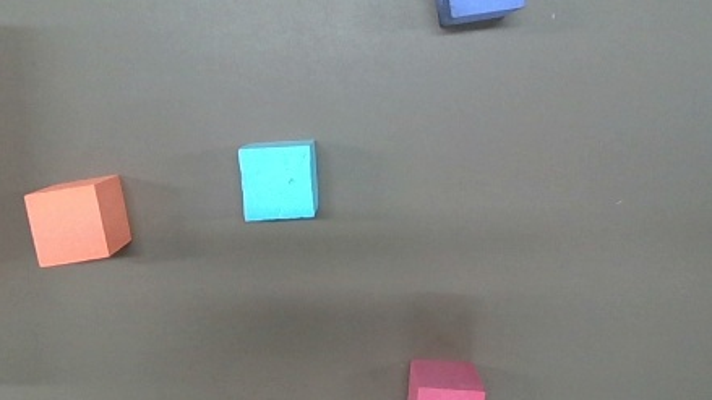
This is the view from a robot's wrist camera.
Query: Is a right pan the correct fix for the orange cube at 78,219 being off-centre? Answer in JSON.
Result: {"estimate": "no"}
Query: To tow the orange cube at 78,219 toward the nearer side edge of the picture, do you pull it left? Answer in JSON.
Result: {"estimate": "yes"}
